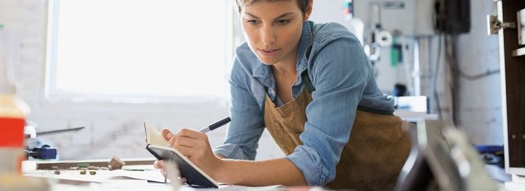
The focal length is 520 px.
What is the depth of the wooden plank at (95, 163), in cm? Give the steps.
Edges: (36, 165), (153, 162)
Real size: about 30.3 cm
Size in the image = sqrt((153 - 36)^2 + (165 - 162)^2) = 117 px
Depth = focal length * real size / size in the image = 520 * 30.3 / 117 = 134.7 cm
